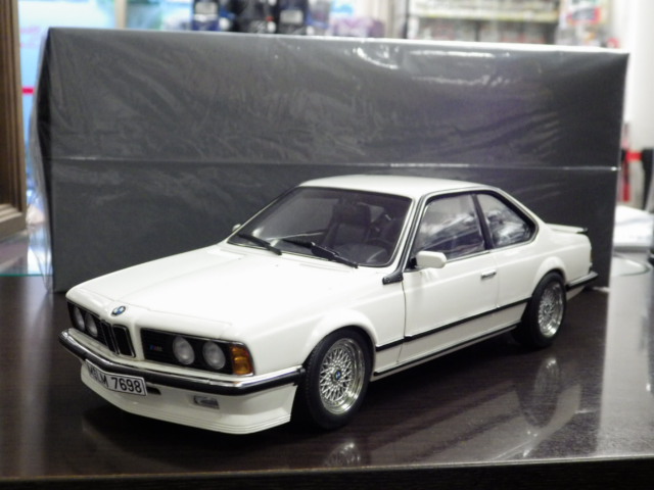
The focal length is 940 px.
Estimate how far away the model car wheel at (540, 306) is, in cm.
41.9
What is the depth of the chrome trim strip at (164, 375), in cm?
29.8
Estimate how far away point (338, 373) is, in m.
0.301
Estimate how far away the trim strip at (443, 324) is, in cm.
35.6
